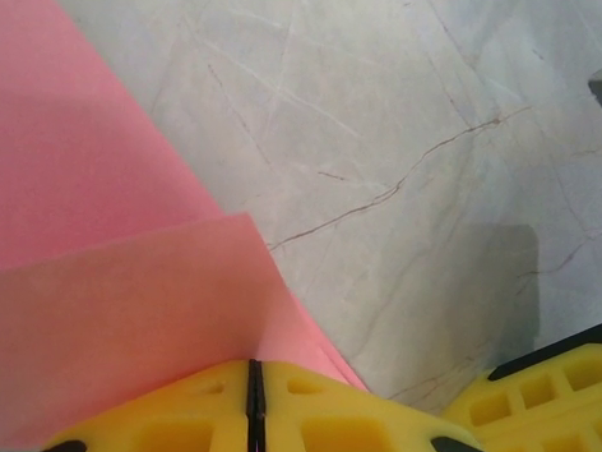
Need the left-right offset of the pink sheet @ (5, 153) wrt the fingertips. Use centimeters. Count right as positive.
-3.9

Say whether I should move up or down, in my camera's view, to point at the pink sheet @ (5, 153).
up

